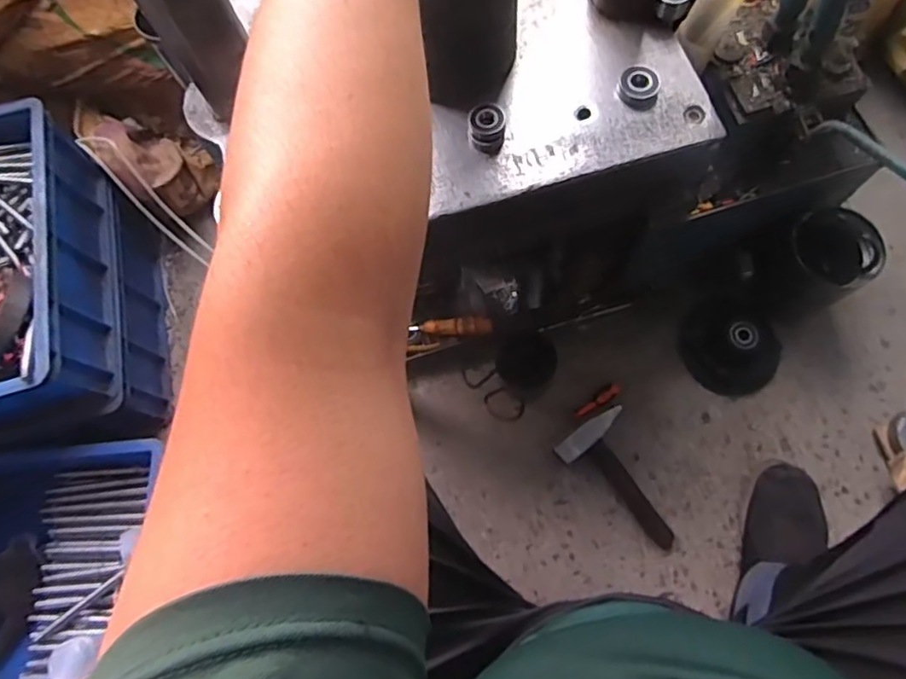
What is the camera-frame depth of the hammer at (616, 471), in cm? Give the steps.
Edge pixels: (605, 408), (664, 550)
True size parallel to the image plane ≈ 21.9 cm
Size in the image = √((664 − 605)² + (550 − 408)²) = 154 px
Focal length ≈ 610 px
Distance = focal length × true size / size in the image = 610 × 21.9 / 154 = 86.7 cm
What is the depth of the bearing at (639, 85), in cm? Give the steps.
Edge pixels: (639, 65), (639, 110)
True size parallel to the image plane ≈ 4.3 cm
Size in the image = 110 − 65 = 45 px
Distance = focal length × true size / size in the image = 610 × 4.3 / 45 = 58.3 cm
